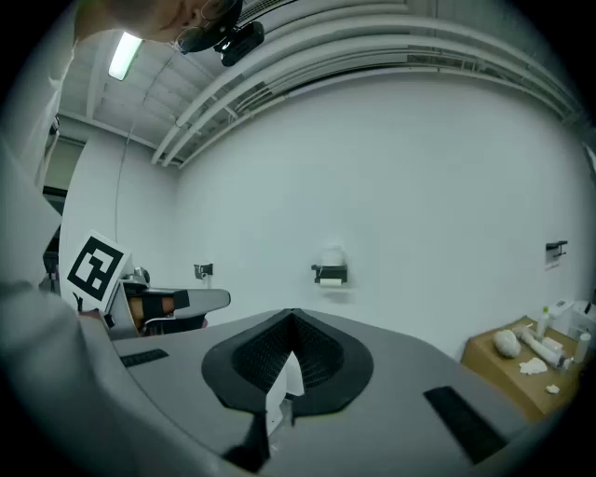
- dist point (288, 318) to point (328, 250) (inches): 22
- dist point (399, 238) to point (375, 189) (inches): 11
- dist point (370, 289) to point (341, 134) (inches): 36
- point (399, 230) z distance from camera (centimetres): 59
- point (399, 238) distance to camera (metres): 0.59
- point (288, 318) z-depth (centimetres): 10
